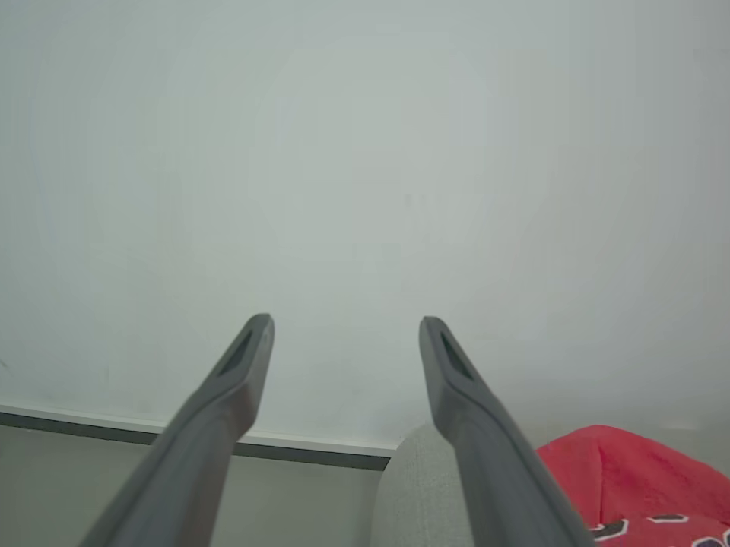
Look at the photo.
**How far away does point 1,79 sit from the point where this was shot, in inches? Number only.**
23

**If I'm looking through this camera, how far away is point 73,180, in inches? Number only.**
25

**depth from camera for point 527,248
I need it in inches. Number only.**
24

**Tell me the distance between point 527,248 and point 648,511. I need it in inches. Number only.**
17

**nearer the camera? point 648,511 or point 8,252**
point 648,511

